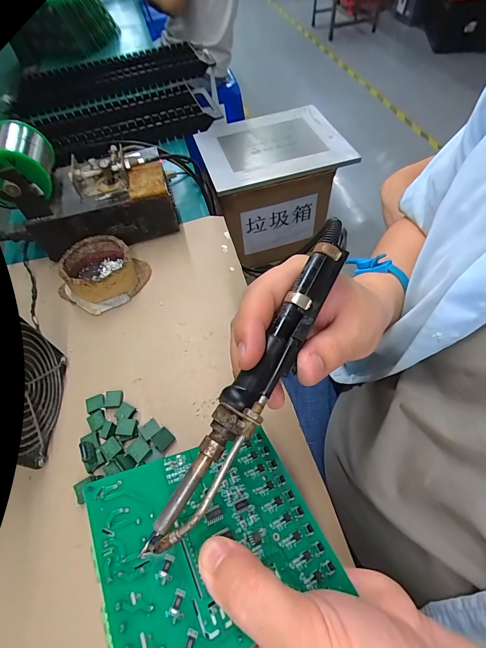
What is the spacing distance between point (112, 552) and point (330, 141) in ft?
4.433

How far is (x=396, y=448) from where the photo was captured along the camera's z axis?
0.874 feet

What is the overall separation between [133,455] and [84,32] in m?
1.094

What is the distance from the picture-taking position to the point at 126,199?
1.334ft

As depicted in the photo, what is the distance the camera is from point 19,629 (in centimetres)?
24.7

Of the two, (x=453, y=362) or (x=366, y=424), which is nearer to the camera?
(x=453, y=362)

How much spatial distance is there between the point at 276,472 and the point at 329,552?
5.1 centimetres

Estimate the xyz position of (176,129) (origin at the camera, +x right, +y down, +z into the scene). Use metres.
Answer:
(-0.123, -0.357, 0.597)

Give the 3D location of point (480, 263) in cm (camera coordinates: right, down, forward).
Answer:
(15.0, -3.8, 20.5)

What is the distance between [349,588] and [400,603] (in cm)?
2.5

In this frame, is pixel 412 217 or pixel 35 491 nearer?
pixel 35 491

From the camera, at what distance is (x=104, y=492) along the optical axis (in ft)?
0.563

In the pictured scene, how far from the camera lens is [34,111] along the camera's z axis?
0.697 meters

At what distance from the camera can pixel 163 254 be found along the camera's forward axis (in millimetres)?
446

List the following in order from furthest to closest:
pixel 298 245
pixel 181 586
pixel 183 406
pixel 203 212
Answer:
pixel 298 245 > pixel 203 212 > pixel 183 406 > pixel 181 586

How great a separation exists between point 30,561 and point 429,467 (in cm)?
33.2

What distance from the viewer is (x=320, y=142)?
1.193 metres

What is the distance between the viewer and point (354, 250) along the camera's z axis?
1699 mm

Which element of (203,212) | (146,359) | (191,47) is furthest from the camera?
(191,47)

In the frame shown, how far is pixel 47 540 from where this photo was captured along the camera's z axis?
27.8 cm

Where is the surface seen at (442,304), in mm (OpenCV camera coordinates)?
(137, -13, 224)

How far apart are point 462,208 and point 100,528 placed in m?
0.306

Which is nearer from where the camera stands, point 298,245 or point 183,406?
point 183,406
